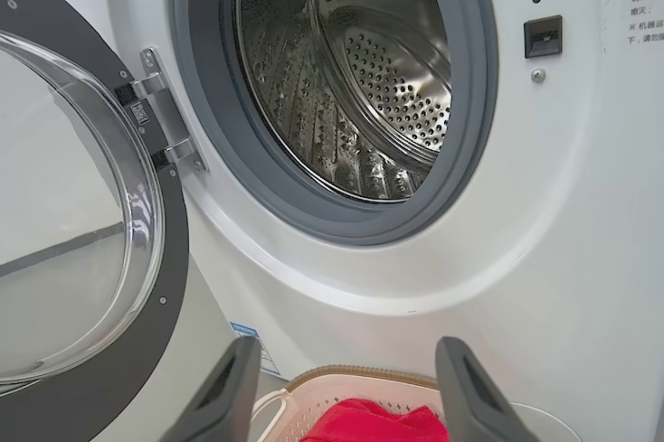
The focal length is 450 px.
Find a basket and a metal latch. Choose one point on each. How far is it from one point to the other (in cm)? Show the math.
Basket: at (323, 385), depth ≈ 57.4 cm
Metal latch: at (150, 100), depth ≈ 49.0 cm
Offset in the image plane ≈ 38.7 cm
Depth offset = 57.4 − 49.0 = 8.4 cm
Straight-line distance = √(offset in the image plane² + depth offset²) = √(38.7² + 8.4²) = 39.6 cm
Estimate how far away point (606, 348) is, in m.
0.357
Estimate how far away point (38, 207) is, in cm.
43.0
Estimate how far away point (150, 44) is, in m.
0.472
